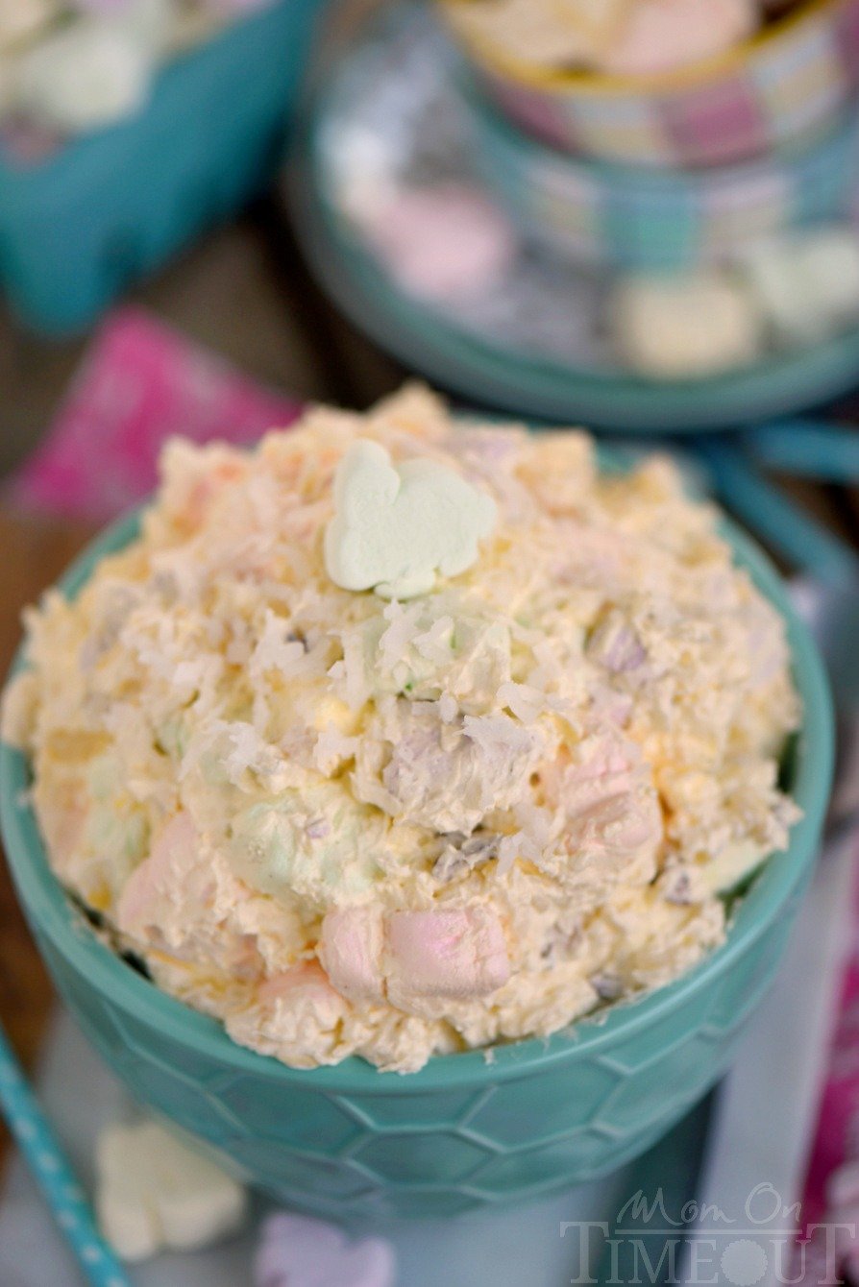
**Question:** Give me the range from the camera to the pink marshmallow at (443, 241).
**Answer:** 45.7 centimetres

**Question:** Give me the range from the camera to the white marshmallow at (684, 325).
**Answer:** 43.4 centimetres

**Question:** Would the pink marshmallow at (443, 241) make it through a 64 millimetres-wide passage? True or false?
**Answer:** true

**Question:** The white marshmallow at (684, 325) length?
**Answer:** 3.3 centimetres

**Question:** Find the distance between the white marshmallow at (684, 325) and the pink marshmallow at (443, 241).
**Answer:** 6.1 centimetres

